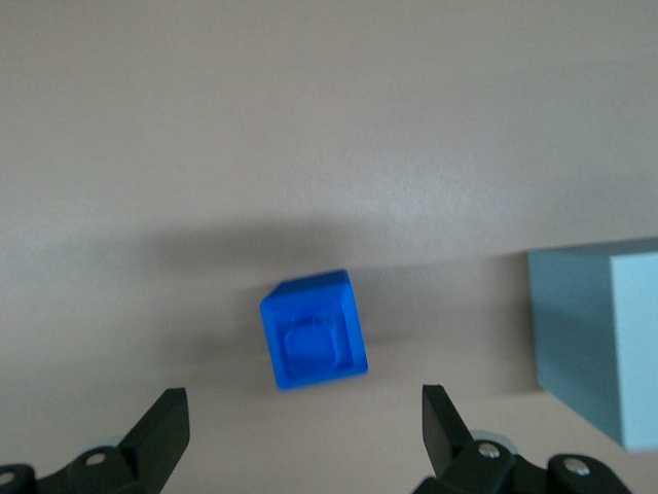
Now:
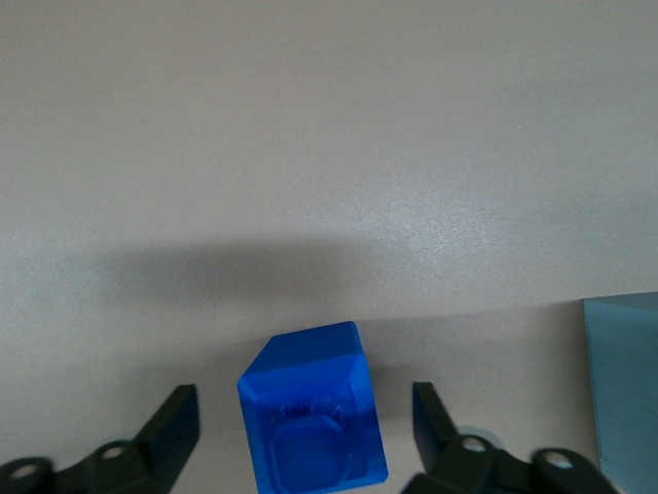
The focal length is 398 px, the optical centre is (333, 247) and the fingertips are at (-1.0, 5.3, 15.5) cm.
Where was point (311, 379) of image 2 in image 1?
[311, 302]
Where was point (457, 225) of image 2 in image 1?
[427, 192]
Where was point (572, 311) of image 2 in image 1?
[518, 260]
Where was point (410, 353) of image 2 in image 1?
[390, 293]
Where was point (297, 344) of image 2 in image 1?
[301, 284]
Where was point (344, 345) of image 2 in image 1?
[337, 281]
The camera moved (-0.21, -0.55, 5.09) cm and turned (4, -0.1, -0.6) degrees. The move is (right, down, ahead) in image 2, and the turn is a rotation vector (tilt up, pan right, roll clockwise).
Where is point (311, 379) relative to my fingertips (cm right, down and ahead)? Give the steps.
Same point in image 1: (311, 302)
Lens distortion: small
Corrected for the turn = (311, 302) rotated by (-4, 0.1, 0.6) degrees = (311, 330)
Parallax in y = 330 − 379 = -49 px
Pixels from centre = 330 − 247 = 83 px
Depth = (focal length × move down − pixels from centre × move ahead) / parallax = (398 × (-0.55) − 83 × 5.09) / (-49) = (-218.9 − 422.47) / (-49) = -641.37 / (-49) = 13.1 cm
Right of the camera = (x − centre x) × depth / focal length = (311 − 333) × 13.1 / 398 = -0.7 cm
Down from the camera = (y − centre y) × depth / focal length = (379 − 247) × 13.1 / 398 = 4.3 cm
Offset = (right, down, depth) − fingertips = (-0.7, 4.3, 13.1) − (-1.0, 5.3, 15.5) = (0.3, -1.0, -2.4) cm
Is that point where the fingertips would close? maybe
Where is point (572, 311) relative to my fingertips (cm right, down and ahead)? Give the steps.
Same point in image 1: (518, 260)
Lens distortion: small
Corrected for the turn = (518, 260) rotated by (-4, 0.1, 0.6) degrees = (519, 290)
Parallax in x = 519 − 572 = -53 px
Pixels from centre = 519 − 333 = 186 px
Depth = (focal length × move right − pixels from centre × move ahead) / parallax = (398 × (-0.21) − 186 × 5.09) / (-53) = (-83.58 − 946.74) / (-53) = -1030.32 / (-53) = 19.4 cm
Right of the camera ≈ 11.8 cm
Down from the camera ≈ 3.1 cm
Offset = (right, down, depth) − fingertips = (11.8, 3.1, 19.4) − (-1.0, 5.3, 15.5) = (12.8, -2.2, 3.9) cm
Is that point where the fingertips would close? no
